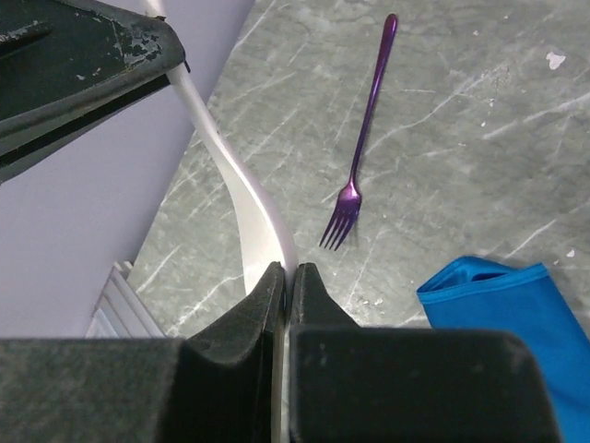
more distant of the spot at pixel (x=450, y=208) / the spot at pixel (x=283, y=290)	the spot at pixel (x=450, y=208)
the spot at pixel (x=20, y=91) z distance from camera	11 centimeters
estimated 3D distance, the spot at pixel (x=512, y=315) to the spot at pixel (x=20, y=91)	27 centimeters
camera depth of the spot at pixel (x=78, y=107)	12 centimeters
